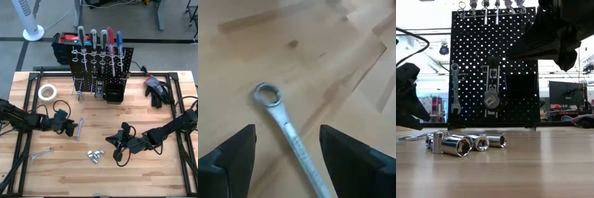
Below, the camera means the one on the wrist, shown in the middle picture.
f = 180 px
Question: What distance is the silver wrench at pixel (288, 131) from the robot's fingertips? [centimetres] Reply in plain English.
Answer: The gap between the jaw tips and the silver wrench at pixel (288, 131) is about 3cm.

